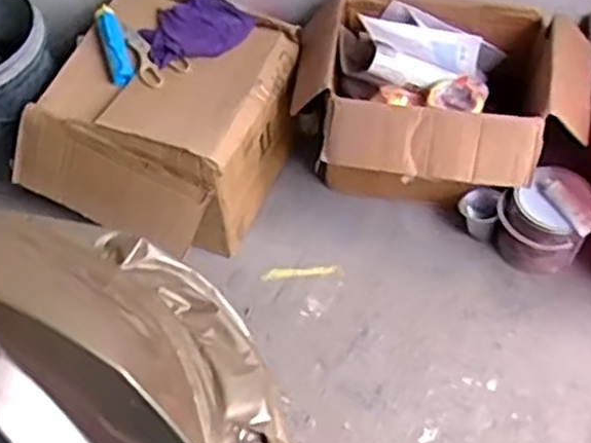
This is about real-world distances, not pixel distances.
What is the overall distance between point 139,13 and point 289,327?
0.728 m

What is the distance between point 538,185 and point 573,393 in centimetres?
40.6

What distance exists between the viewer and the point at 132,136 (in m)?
1.426

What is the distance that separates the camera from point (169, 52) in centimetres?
155.3

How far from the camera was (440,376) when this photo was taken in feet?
4.923

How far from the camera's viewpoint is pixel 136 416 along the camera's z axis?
14.57 inches

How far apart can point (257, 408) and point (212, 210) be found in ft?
3.817

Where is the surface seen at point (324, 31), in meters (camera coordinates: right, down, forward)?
(0.060, -0.397, 1.602)

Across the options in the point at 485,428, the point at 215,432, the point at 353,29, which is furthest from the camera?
the point at 353,29

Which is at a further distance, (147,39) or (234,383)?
(147,39)

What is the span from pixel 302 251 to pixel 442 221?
0.320m

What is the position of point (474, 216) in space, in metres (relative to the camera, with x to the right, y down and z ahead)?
(0.377, -0.011, 1.637)

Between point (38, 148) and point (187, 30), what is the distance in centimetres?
38.8

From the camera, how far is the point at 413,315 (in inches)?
63.04

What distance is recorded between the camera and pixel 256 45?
5.155 feet

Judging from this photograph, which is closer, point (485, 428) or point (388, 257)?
point (485, 428)

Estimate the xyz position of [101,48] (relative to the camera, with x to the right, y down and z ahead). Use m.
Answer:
(-0.399, -0.354, 1.551)

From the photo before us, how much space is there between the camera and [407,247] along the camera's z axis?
1696 millimetres

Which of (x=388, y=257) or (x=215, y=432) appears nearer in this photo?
(x=215, y=432)

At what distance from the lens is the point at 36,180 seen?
1564 mm

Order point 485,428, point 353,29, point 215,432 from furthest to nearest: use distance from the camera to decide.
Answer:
point 353,29 > point 485,428 > point 215,432

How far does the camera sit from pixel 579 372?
1489mm

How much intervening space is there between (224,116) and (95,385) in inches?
45.96
